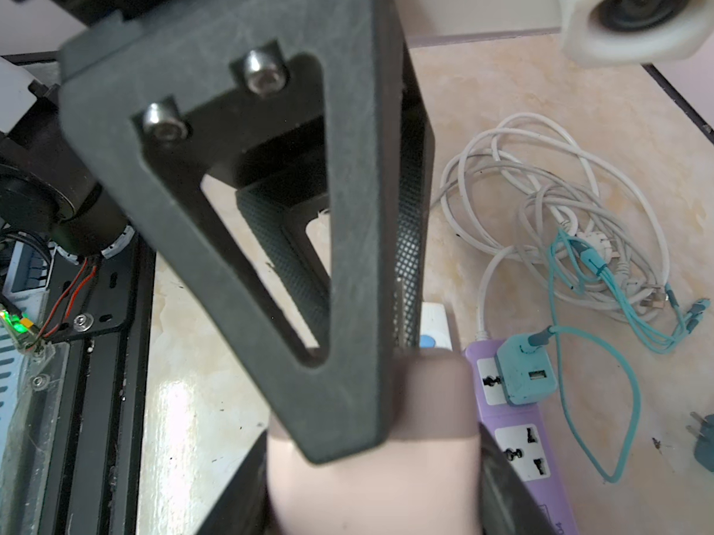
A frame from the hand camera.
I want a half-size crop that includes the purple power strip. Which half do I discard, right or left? left
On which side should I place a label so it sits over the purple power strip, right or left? right
